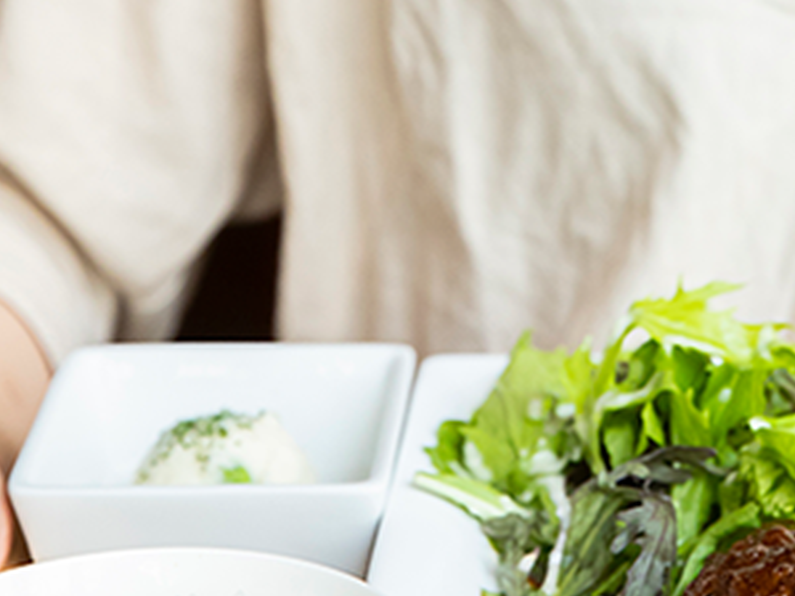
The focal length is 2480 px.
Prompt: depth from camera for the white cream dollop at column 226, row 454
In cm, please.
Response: 66.1 cm.

